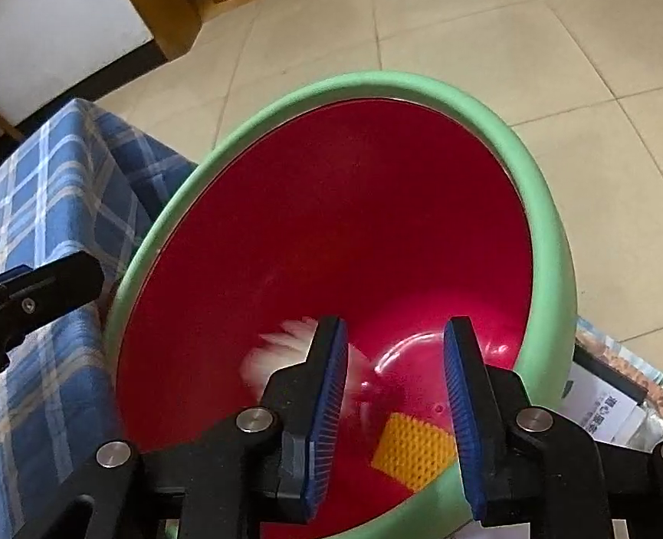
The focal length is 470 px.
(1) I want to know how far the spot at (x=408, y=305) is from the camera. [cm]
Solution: 40.6
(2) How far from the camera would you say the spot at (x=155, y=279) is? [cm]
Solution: 28.3
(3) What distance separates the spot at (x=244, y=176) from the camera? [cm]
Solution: 29.3
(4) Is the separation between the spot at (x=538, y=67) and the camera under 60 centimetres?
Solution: no
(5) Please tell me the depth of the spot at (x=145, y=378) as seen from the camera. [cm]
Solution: 26.4
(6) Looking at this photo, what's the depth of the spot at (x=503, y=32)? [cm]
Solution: 105.7
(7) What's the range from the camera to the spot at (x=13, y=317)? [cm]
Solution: 12.4
